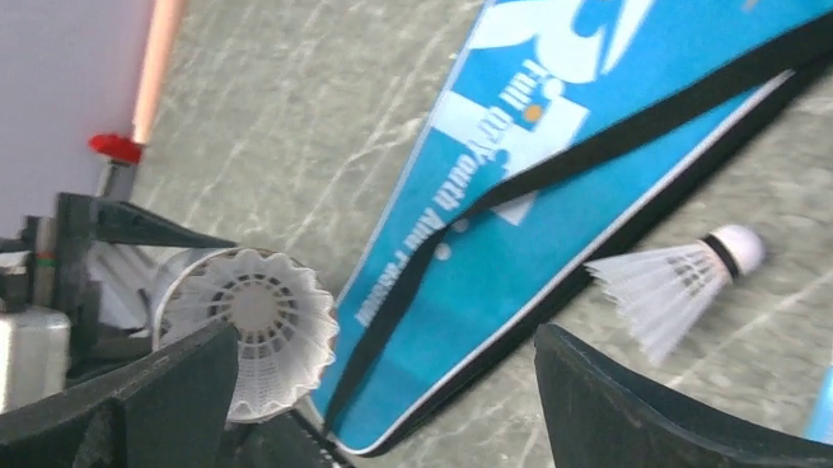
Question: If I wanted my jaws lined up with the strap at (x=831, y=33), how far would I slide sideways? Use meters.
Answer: right: 0.209m

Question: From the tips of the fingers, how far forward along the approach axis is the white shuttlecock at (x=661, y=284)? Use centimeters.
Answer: 9.0cm

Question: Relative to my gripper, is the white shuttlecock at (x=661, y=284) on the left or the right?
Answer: right

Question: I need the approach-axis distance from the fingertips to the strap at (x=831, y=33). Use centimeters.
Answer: 17.1cm

